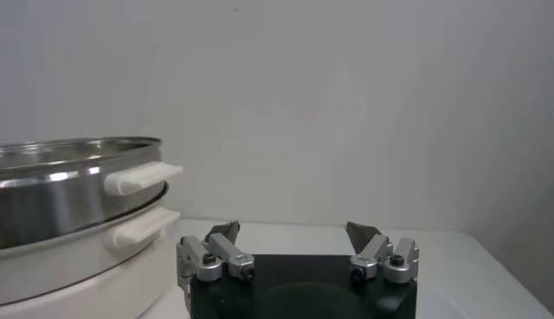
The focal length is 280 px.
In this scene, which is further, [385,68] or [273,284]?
[385,68]

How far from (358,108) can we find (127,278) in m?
0.478

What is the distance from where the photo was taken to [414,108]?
0.548 m

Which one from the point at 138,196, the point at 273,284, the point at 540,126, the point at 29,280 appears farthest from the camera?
the point at 540,126

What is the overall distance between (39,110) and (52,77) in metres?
0.101

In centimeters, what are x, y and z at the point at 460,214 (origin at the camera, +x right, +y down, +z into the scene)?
(36.7, 10.9, 57.2)

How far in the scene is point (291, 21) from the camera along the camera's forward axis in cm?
55.9

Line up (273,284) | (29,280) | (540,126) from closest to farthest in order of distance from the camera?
1. (273,284)
2. (29,280)
3. (540,126)

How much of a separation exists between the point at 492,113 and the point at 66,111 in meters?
0.969

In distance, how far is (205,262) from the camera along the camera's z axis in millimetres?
144

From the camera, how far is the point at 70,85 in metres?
0.706

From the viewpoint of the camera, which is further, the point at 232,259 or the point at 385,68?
the point at 385,68

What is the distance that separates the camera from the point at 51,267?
28.0cm

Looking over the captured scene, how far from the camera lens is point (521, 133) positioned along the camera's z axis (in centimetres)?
52.2

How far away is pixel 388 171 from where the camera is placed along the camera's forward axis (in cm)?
58.2

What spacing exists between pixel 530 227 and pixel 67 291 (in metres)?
0.759

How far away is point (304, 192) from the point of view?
24.56 inches

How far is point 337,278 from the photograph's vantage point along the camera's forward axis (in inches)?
5.74

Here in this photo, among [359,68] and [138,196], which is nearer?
[138,196]

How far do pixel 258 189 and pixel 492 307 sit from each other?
0.446m

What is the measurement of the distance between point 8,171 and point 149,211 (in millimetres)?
143

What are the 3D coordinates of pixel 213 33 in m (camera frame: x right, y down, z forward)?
(-0.142, -0.269, 0.598)

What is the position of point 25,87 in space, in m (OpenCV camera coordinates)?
(-0.669, -0.193, 0.738)
